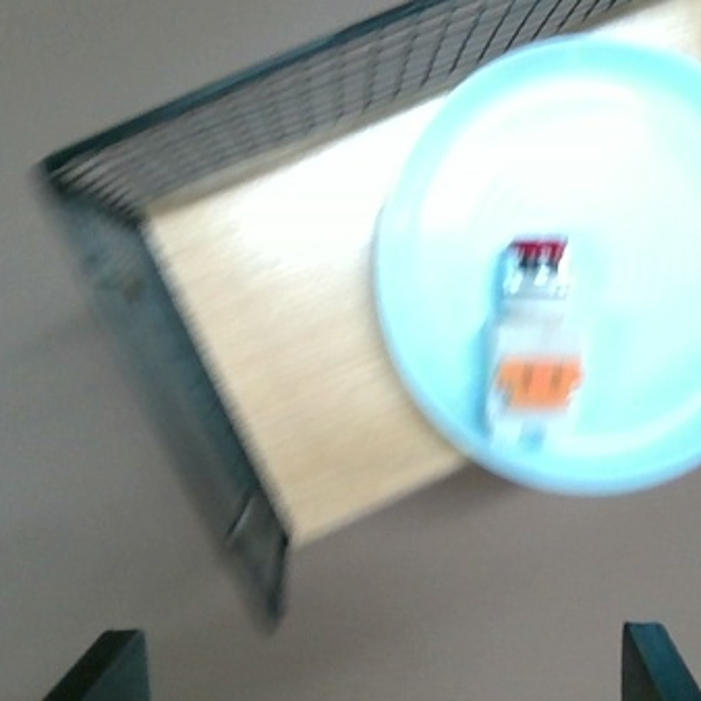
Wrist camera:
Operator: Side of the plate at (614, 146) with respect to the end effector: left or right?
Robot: right
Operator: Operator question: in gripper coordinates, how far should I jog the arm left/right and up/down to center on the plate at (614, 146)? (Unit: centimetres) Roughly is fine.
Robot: right by 8 centimetres, then up by 13 centimetres
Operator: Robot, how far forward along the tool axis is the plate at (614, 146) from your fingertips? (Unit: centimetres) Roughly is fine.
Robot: 19 centimetres
